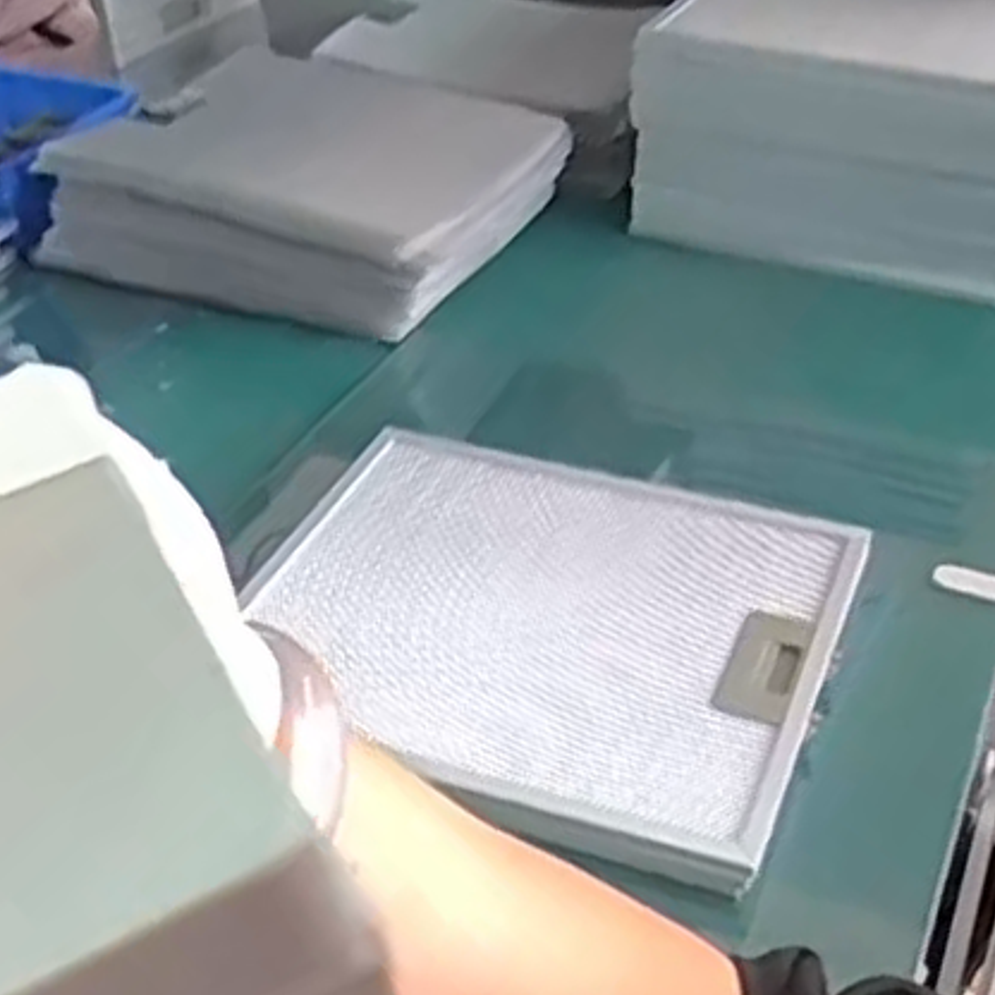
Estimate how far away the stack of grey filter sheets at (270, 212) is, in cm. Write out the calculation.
Opposite edges: (43, 148), (507, 246)
Physical span ≈ 40.5 cm
Span in the image = sqrt((507 - 43)^2 + (246 - 148)^2) = 474 px
Focal length ≈ 1410 px
Distance from the camera = focal length * physical span / span in the image = 1410 * 40.5 / 474 = 120.5 cm
